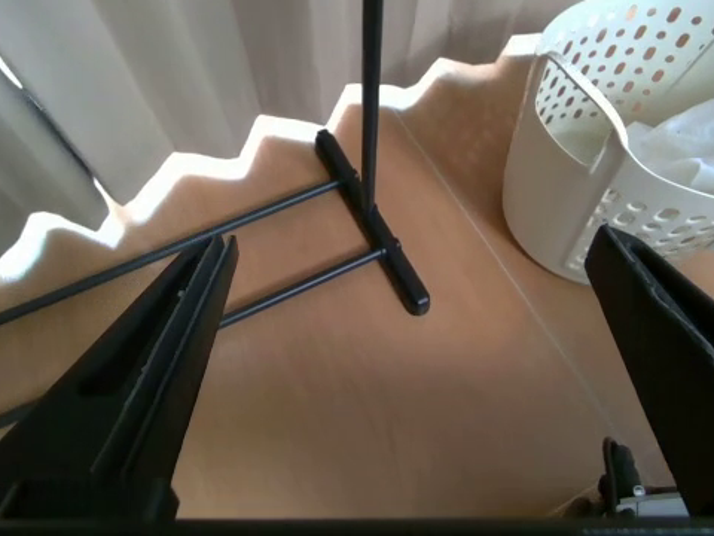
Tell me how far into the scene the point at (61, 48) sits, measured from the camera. ~0.656 meters
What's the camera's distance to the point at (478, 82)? ~1.086 meters
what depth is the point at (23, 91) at ~0.659 meters
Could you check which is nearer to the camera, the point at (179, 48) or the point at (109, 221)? The point at (179, 48)
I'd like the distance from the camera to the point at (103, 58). ~0.709 meters
